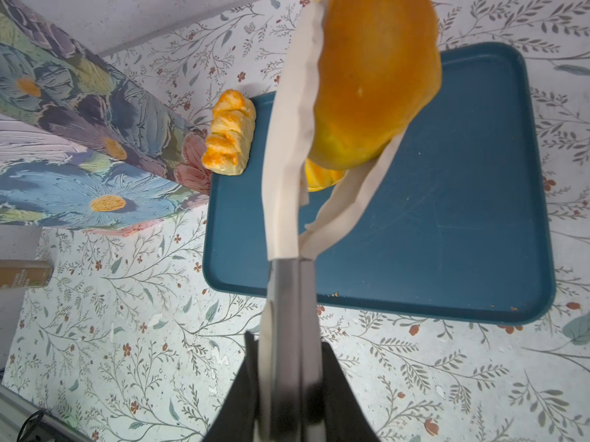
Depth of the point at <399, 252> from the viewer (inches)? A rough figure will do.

I'd estimate 10in.

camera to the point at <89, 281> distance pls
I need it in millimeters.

Somewhere near 461mm.

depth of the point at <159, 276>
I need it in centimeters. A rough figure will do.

The camera is 40cm from the point at <159, 276>.

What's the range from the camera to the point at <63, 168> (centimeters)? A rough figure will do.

It's 23cm away.

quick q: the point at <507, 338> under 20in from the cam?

yes

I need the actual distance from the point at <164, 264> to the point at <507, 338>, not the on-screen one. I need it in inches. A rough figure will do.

Roughly 17in.

